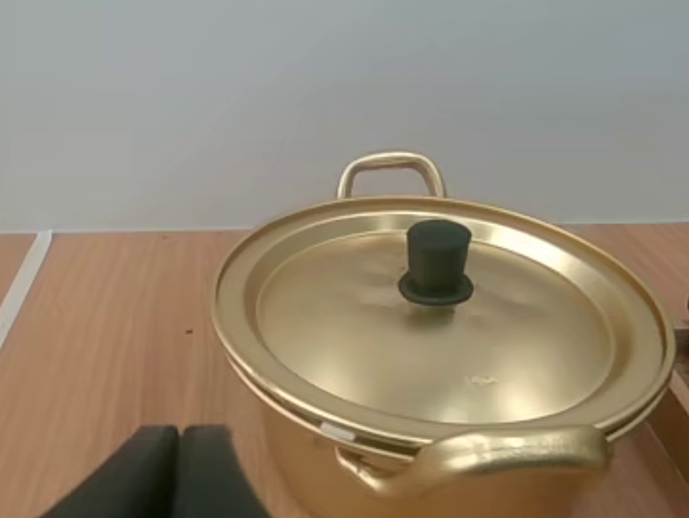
Input: Say the depth of the black knob at pixel (438,262). Report lengths in cm.
Output: ~27.6 cm.
Input: Say the depth of the point at (279,39). Report lengths in cm.
Output: ~43.9 cm.
Input: Say the depth of the pot at pixel (447,419). Report lengths in cm.
Output: ~23.7 cm.
Input: Say the depth of the point at (644,463). Report lengths in cm.
Output: ~32.5 cm.
Input: Say the depth of the point at (8,130). Report lengths in cm.
Output: ~44.9 cm.
